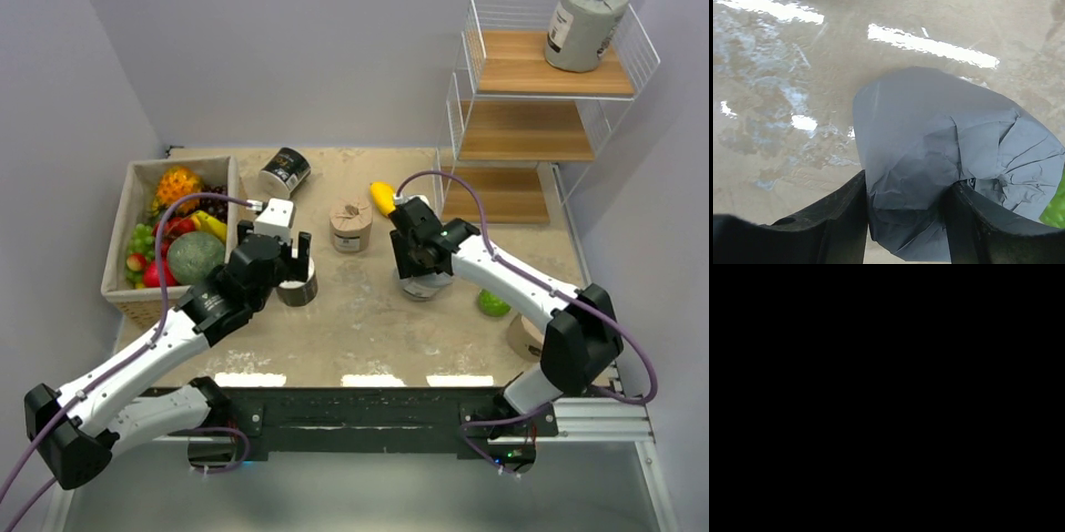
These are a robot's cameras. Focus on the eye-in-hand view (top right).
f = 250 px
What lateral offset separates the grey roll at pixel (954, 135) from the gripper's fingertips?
Right: 2.4 cm
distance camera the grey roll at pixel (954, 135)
12.2 cm
